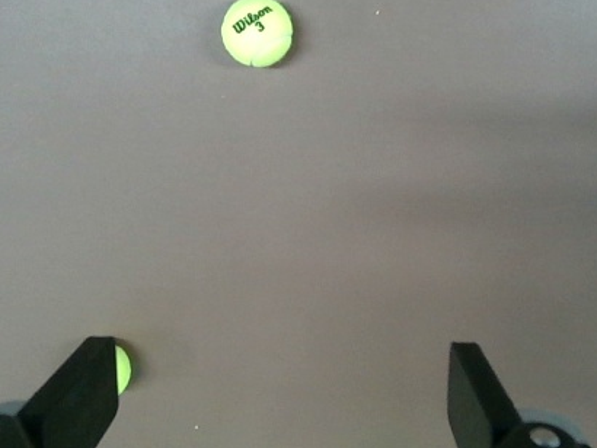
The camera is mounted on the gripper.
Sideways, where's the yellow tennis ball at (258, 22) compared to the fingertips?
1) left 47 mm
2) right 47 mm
1
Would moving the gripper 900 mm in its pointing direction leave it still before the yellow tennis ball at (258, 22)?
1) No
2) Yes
1
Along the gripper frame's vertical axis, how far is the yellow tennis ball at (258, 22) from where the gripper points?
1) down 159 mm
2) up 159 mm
2
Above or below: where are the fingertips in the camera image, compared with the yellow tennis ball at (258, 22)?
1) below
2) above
1
